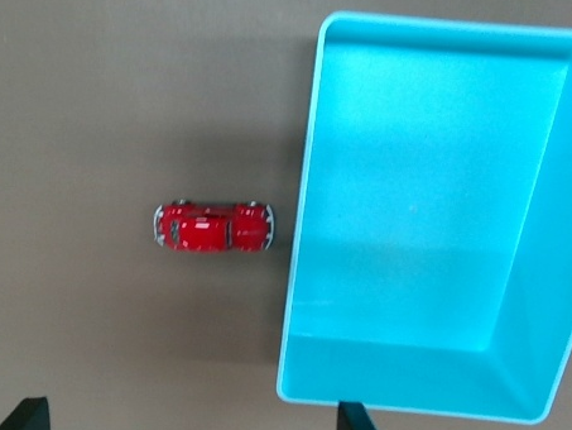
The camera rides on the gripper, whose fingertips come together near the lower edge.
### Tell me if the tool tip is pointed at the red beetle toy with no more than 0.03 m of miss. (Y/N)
N

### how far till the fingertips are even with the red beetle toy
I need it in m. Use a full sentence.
In the pointing direction, the distance still to close between the jaws and the red beetle toy is 0.290 m.

